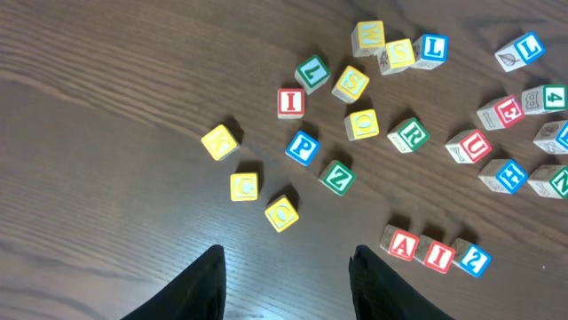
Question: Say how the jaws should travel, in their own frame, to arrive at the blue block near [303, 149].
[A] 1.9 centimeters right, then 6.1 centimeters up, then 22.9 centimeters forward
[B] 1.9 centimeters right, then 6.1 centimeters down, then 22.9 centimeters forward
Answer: [B]

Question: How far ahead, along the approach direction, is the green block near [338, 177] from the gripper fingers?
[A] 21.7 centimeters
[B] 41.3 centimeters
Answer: [A]

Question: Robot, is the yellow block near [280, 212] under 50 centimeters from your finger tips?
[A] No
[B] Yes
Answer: [B]

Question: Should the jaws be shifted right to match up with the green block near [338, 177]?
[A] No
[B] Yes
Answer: [B]

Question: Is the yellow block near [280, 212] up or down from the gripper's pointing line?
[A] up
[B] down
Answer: [B]

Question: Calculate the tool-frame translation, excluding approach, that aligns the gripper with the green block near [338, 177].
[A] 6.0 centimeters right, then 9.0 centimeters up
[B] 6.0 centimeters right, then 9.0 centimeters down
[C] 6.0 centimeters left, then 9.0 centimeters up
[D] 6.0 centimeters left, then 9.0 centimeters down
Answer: [B]

